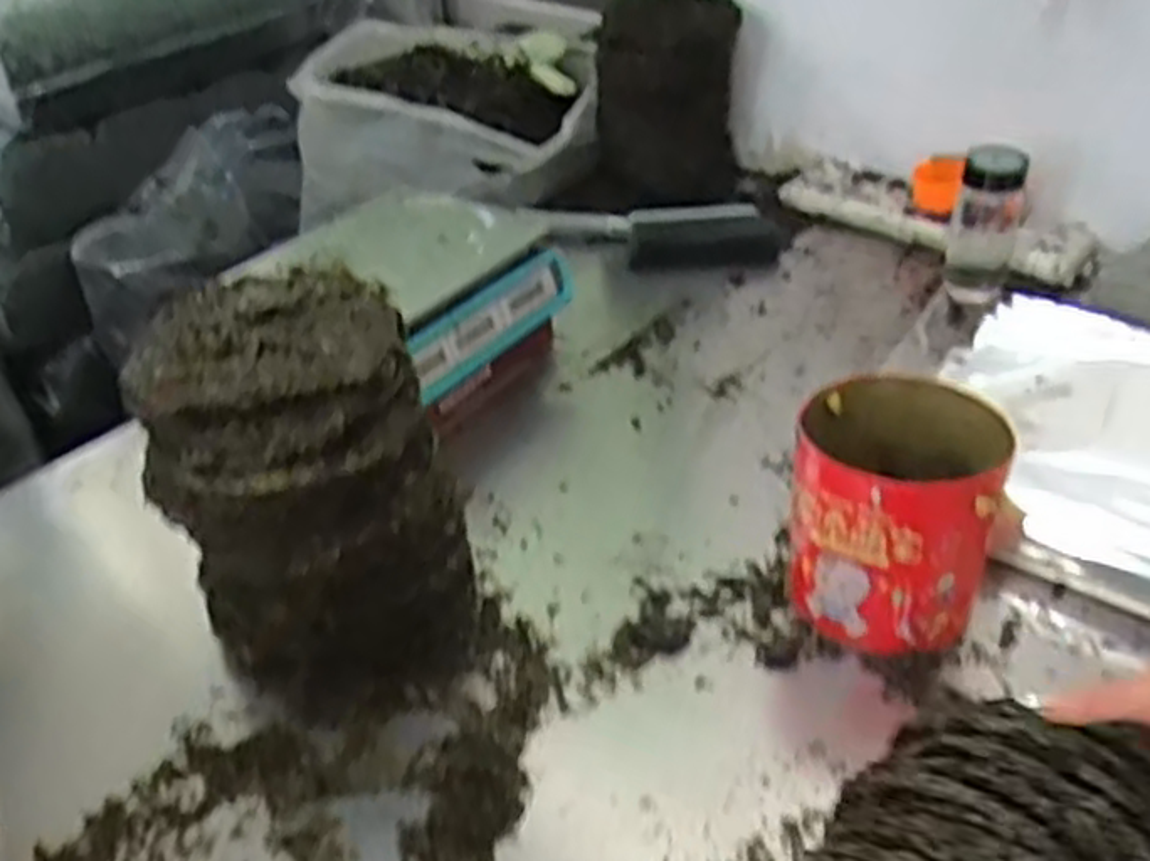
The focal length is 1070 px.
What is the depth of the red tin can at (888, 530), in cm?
92.2
